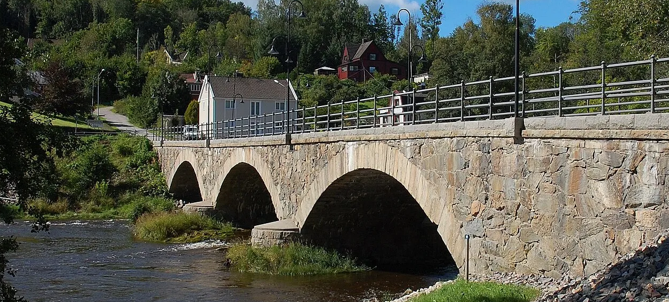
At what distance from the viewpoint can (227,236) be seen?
99.9 ft

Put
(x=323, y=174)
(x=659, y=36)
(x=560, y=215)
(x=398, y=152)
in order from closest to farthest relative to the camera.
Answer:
(x=560, y=215) < (x=398, y=152) < (x=323, y=174) < (x=659, y=36)

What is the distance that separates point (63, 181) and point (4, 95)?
1.89 m

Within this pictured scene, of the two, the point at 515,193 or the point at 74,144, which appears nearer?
the point at 74,144

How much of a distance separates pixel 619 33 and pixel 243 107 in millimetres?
33756

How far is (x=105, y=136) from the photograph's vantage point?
5632 centimetres

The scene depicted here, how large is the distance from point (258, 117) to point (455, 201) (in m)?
19.6

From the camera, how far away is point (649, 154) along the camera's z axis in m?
10.4

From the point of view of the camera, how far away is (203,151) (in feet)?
126

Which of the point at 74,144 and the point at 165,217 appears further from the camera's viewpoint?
the point at 165,217

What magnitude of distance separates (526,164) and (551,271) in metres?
1.79

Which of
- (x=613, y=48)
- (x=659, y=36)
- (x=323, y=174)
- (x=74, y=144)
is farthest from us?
(x=613, y=48)

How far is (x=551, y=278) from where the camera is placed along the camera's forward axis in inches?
487

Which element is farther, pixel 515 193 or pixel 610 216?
pixel 515 193

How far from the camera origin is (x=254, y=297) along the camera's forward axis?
17.9 m

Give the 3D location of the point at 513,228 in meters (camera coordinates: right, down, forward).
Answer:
(3.00, 1.30, 13.38)

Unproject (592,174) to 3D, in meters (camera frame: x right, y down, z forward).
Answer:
(3.72, 0.34, 11.48)

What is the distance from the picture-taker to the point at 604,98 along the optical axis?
12.1 m

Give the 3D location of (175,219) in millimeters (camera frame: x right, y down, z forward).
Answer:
(-6070, 2624, 31231)

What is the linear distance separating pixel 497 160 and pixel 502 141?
35cm

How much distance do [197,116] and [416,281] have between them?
52259 mm

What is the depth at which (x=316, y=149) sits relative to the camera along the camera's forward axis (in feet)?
77.0

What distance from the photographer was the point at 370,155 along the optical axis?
19.5 metres
